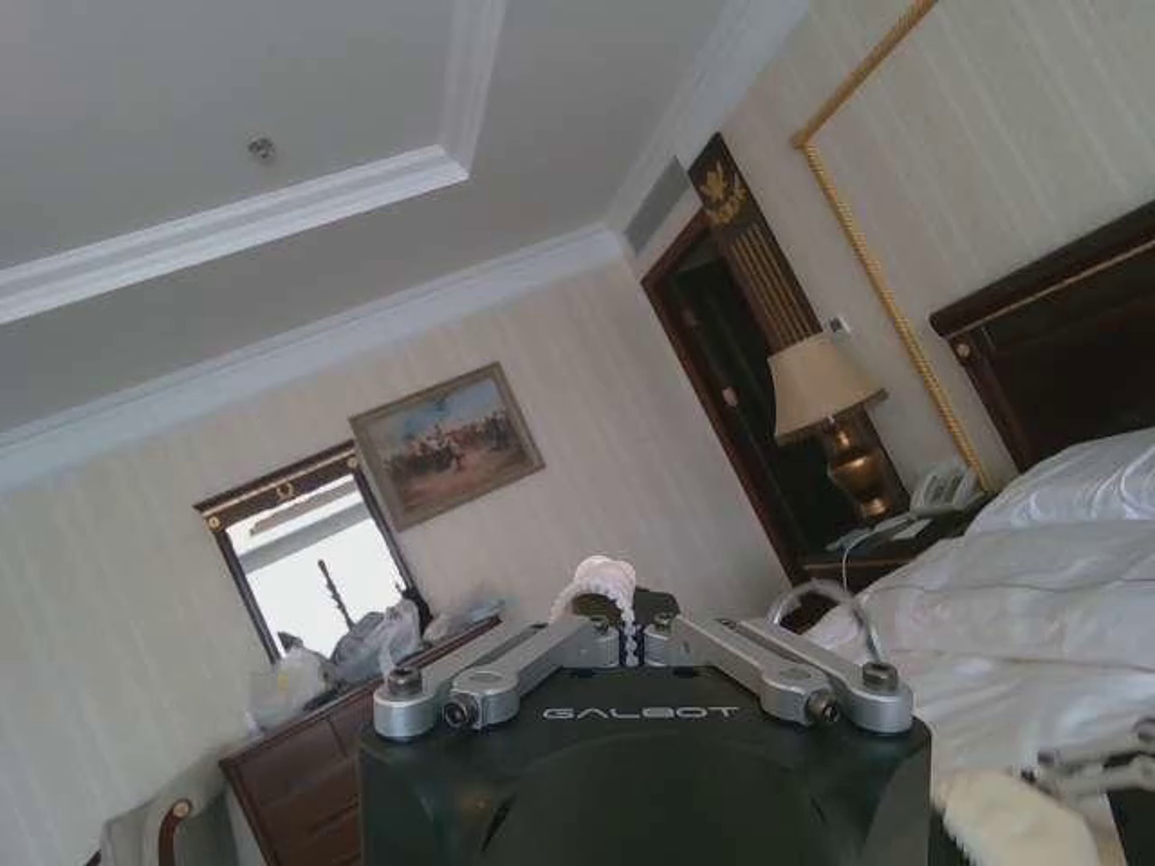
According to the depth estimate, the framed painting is 3.62 m from the camera.
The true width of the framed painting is 0.82 m.
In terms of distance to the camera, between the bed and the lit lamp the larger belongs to the lit lamp.
